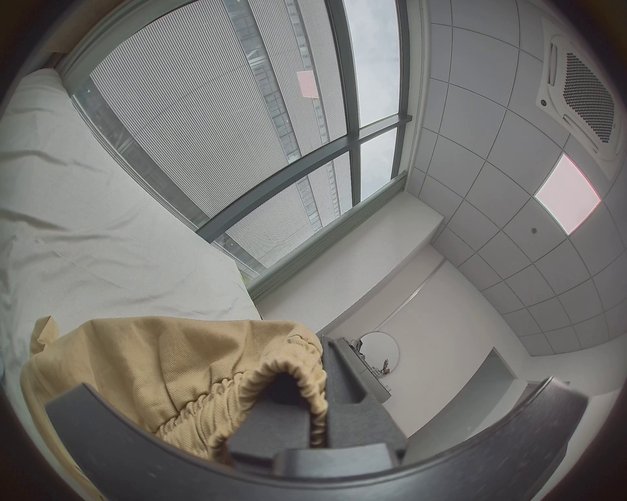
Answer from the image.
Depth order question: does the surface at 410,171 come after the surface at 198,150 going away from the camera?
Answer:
yes
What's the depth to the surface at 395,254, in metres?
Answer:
around 2.05 metres
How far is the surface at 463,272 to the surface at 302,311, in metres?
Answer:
around 2.76 metres
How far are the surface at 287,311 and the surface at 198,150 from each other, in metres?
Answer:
around 1.81 metres
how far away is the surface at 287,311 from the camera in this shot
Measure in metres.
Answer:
around 1.95 metres
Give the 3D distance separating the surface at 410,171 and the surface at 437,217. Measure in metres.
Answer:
around 0.79 metres
